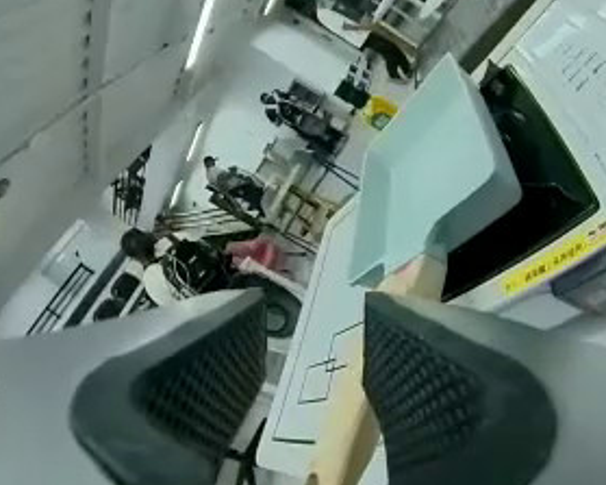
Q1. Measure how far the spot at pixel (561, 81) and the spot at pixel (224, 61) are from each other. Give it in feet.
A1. 15.3 ft

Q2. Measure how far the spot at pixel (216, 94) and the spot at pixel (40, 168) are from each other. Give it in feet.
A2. 8.3 ft

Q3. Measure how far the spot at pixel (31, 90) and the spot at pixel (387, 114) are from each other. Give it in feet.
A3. 9.5 ft

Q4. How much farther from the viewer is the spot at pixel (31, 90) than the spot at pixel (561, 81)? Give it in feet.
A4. 5.9 ft

